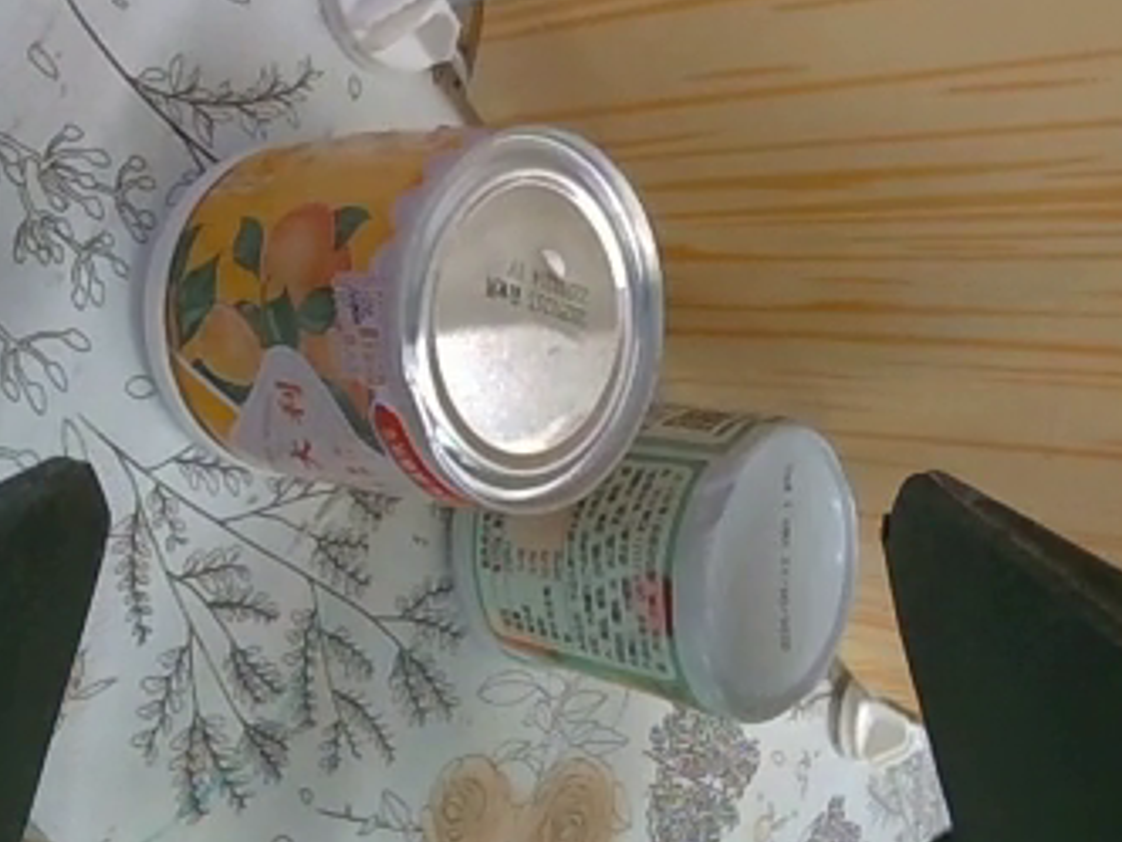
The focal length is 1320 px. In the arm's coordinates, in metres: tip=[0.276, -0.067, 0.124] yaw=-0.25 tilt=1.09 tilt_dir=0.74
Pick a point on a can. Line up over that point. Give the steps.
Can: pixel (410, 312)
Where the gripper would land: (3, 416)
Gap right in the picture ≈ 0.029 m
Gap up in the picture ≈ 0.020 m
Picture right, in the arm's axes = (cos(yaw), sin(yaw)) = (cos(-0.25), sin(-0.25)) = (0.969, -0.247)
Picture up, in the arm's axes = (-sin(yaw), cos(yaw)) = (0.247, 0.969)
Move = gap right × picture right + gap up × picture up = 0.029 × (0.969, -0.247) + 0.020 × (0.247, 0.969) = (0.033, 0.012) m
Target = tip + move = (0.276, -0.067) + (0.033, 0.012) = (0.309, -0.055) m
Length of the move = √(0.033² + 0.012²) = 0.035 m
Lined up already (within 0.02 m)? 0.035 ≥ 0.02, so no
